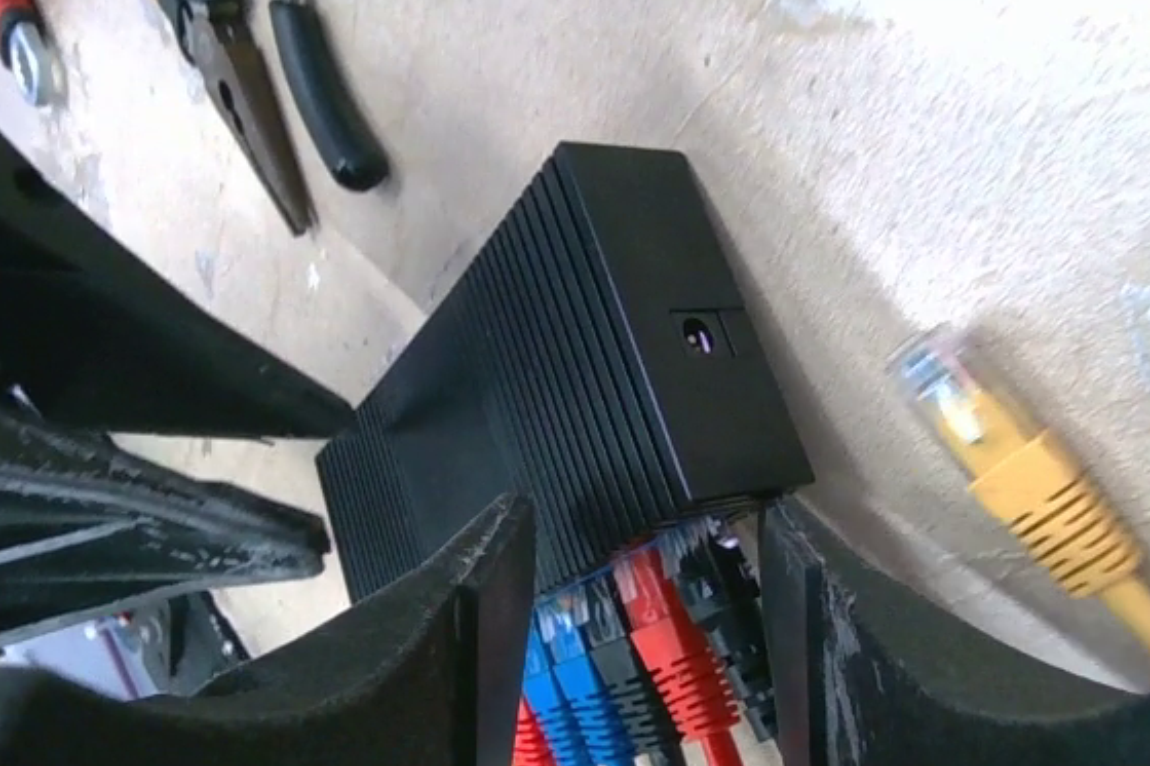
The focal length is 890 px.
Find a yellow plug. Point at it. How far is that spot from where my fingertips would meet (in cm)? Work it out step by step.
Where the fingertips would meet: at (643, 572), depth ≈ 14.8 cm
Yellow plug: at (1033, 489), depth ≈ 13.1 cm
Forward = object depth − fingertip depth = 13.1 − 14.8 = -1.7 cm
Right of the fingertips ≈ 5.8 cm
Down from the fingertips ≈ -1.5 cm
Total distance = √(forward² + right² + down²) = √((-1.7)² + 5.8² + (-1.5)²) = 6.2 cm
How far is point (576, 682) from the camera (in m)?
0.174
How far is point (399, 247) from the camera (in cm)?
23.9
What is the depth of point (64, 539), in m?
0.167
